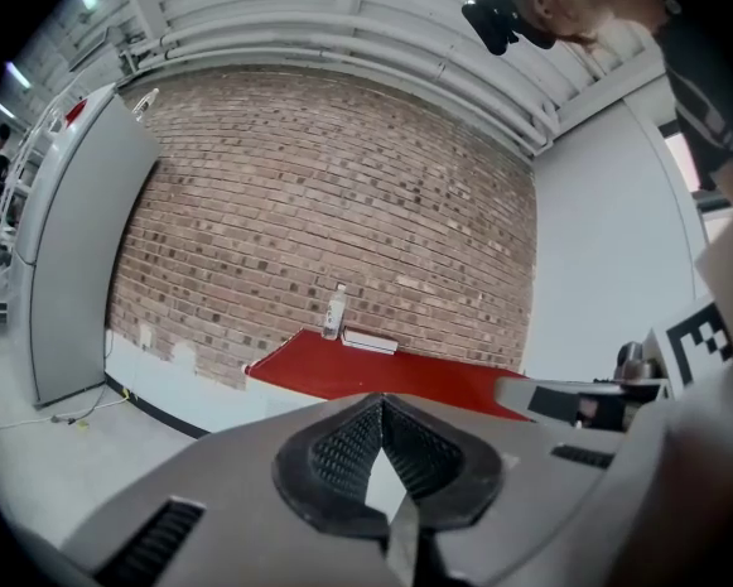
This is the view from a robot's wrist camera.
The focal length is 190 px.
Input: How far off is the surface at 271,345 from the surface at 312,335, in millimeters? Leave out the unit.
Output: 246
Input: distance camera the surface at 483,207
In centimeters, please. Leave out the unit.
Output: 106.6
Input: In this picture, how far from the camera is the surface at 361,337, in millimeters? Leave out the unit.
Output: 724
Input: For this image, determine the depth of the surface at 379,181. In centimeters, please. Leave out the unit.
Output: 94.4
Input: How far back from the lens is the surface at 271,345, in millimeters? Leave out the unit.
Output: 809
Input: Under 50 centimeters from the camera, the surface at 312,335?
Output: No
